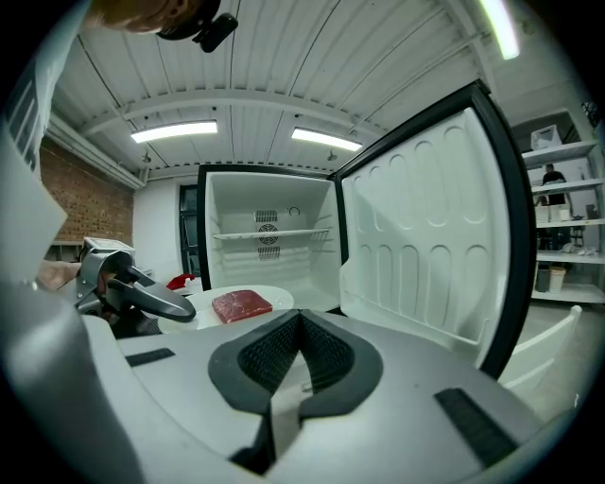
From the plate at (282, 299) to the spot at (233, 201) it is 42.3 cm.
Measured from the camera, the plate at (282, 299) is 21.8 cm away.
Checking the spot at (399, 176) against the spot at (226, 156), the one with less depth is the spot at (399, 176).
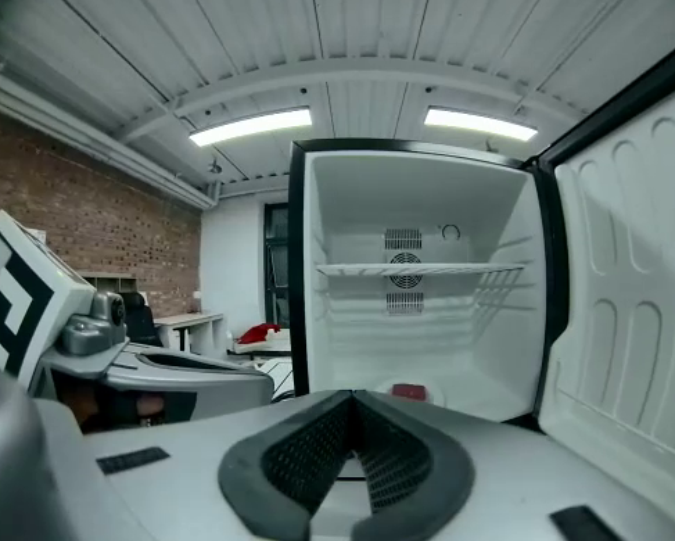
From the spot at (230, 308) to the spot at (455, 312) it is 343.1 cm.
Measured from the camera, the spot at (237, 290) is 321.7 cm away.
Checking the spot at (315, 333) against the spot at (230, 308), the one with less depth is the spot at (315, 333).
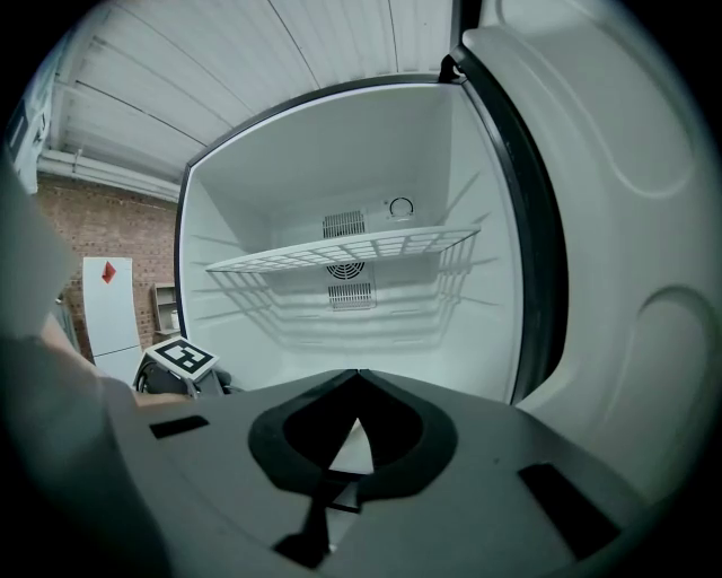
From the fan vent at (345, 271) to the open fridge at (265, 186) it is 21.2 cm.
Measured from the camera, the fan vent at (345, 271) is 32.8 cm away.
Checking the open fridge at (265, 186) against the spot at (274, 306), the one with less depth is the open fridge at (265, 186).
